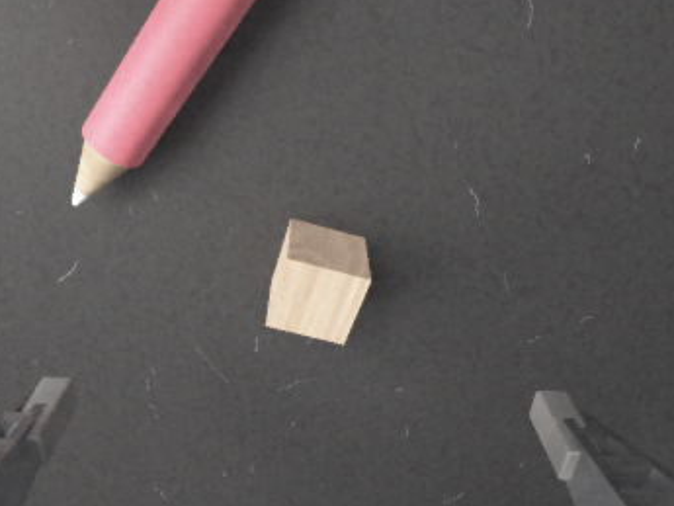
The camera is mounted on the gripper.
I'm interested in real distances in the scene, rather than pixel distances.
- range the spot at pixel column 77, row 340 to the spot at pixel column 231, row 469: 9 centimetres
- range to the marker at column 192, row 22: 12 centimetres
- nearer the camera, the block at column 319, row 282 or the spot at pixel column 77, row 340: the block at column 319, row 282
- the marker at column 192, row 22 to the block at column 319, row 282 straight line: 7 centimetres
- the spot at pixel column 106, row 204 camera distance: 16 centimetres
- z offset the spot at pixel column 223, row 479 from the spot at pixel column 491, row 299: 5 centimetres
